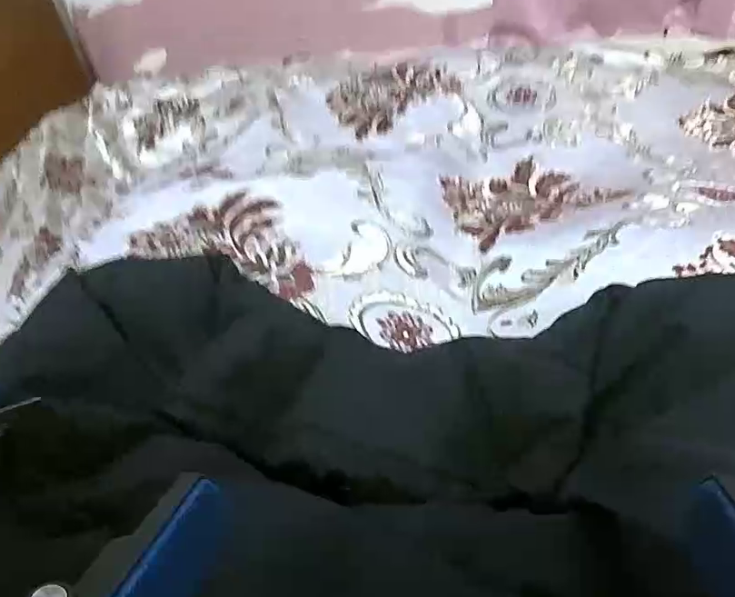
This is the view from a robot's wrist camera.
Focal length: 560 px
Relative to the camera, the point at x=720, y=290 sits at a depth of 0.220 m.
As for the point at x=31, y=220 and the point at x=542, y=141, the farther away is the point at x=31, y=220.
The point at x=595, y=101 appears at a camera distance of 0.600 m.
Of the two, the point at x=218, y=452 and the point at x=603, y=113, the farther is the point at x=603, y=113.
The depth of the point at x=108, y=440 is 0.277 m.
The distance separating the point at x=603, y=113 and the point at x=108, y=440 is roughly 0.593 m.
